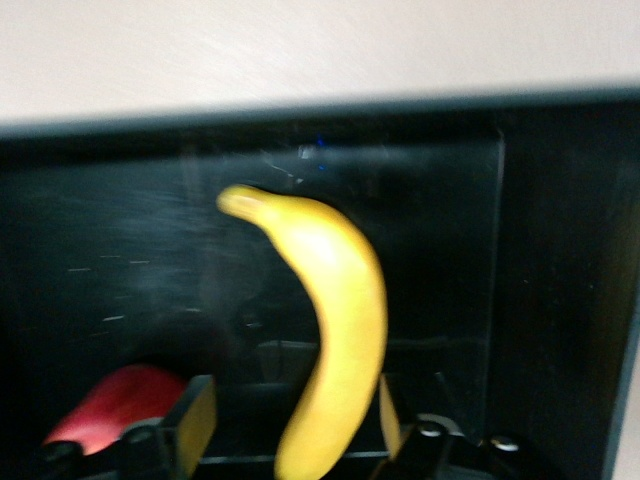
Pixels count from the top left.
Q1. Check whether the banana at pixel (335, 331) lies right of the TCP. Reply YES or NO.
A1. YES

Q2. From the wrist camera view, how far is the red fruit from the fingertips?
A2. 114 mm

